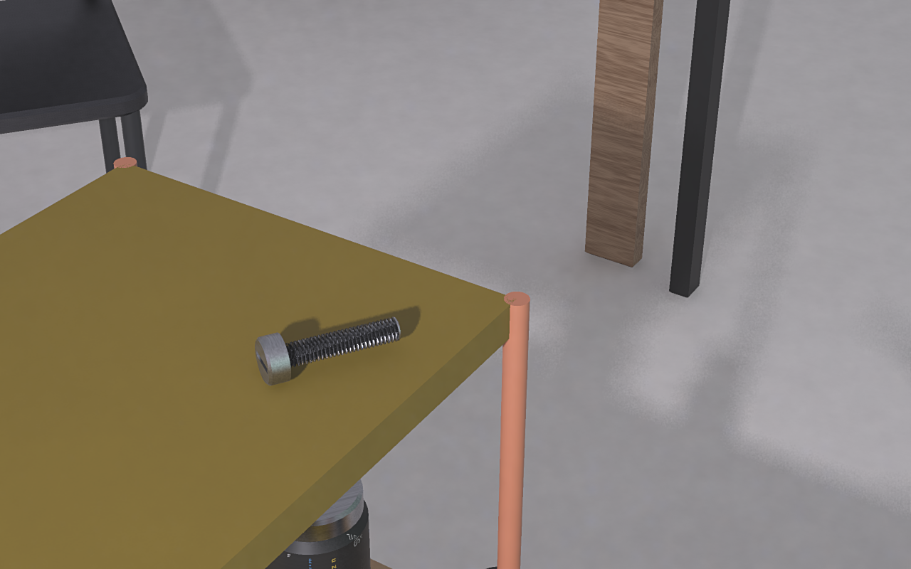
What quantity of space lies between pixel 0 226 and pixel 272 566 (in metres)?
2.003

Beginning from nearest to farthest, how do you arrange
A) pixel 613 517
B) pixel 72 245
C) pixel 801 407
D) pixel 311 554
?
pixel 72 245 → pixel 311 554 → pixel 613 517 → pixel 801 407

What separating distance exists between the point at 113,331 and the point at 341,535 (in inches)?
10.25

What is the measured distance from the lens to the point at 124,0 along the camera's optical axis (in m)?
3.560

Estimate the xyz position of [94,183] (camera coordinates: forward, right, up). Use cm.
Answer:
(69.9, -16.8, 4.7)

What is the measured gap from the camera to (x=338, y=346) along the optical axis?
570 millimetres

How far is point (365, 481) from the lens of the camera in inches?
82.70

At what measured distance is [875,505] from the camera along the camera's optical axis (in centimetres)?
206.1

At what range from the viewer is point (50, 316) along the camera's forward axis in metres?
0.606

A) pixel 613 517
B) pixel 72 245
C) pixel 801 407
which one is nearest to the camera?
pixel 72 245

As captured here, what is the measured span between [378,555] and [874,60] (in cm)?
186.5

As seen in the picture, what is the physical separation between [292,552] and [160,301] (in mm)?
242

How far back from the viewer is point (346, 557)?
2.696 ft

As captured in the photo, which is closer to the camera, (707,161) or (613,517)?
(613,517)

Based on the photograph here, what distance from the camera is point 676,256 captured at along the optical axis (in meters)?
2.461

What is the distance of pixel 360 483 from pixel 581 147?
216.4 centimetres

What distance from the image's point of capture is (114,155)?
2540mm

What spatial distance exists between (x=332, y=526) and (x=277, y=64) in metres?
2.548

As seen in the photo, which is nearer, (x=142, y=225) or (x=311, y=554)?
(x=142, y=225)

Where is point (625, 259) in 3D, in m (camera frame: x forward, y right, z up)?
(2.567, 0.290, 0.043)

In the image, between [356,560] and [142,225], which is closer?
[142,225]

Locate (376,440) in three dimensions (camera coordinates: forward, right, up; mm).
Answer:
(550, -29, -57)

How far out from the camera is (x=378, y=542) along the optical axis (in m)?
1.996
